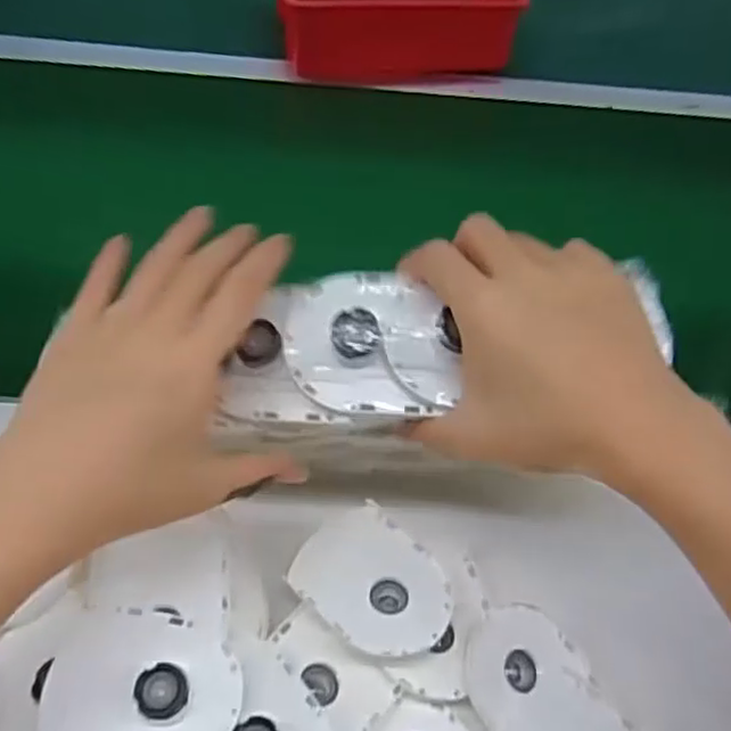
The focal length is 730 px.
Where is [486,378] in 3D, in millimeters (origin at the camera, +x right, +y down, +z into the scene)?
(44, 5, 261)

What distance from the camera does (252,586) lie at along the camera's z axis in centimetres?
33.1

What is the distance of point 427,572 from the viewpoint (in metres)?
0.349

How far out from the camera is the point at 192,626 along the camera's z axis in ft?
1.000

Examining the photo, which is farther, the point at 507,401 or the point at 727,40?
the point at 727,40

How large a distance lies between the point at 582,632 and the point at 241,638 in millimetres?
160

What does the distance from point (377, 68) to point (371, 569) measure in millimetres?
559

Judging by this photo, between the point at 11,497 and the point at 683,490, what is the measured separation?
0.212 m

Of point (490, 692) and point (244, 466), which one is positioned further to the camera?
point (490, 692)

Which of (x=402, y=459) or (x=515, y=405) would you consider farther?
(x=402, y=459)

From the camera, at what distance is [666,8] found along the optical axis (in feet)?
3.319

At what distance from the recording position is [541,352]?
9.84 inches

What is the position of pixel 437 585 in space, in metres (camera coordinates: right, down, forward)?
(0.034, 0.103, 0.344)

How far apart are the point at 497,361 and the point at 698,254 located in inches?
32.65

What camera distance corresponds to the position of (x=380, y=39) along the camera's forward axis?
0.719m

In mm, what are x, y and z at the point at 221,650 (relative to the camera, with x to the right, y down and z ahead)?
(-58, 115, 299)

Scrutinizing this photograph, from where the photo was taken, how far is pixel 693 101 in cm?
75.0

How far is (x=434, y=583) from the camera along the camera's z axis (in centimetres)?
34.5

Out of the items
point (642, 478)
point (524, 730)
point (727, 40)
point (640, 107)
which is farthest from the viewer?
point (727, 40)

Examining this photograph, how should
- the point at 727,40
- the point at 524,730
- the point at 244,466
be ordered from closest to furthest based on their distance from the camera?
the point at 244,466 → the point at 524,730 → the point at 727,40

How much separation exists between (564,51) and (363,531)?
0.989 meters

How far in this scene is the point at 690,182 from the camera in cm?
96.1

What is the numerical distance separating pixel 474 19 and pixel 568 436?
1.953 feet
